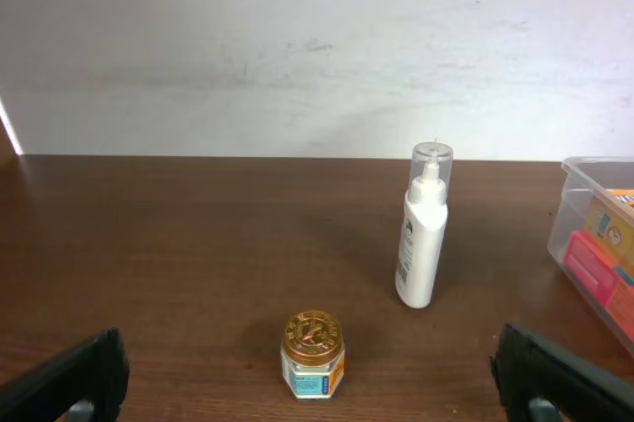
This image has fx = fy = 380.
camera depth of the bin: 35.6 cm
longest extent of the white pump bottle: 14.5 cm
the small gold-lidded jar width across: 4.2 cm
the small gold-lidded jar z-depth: 24.6 cm
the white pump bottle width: 3.4 cm
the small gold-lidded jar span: 6.0 cm
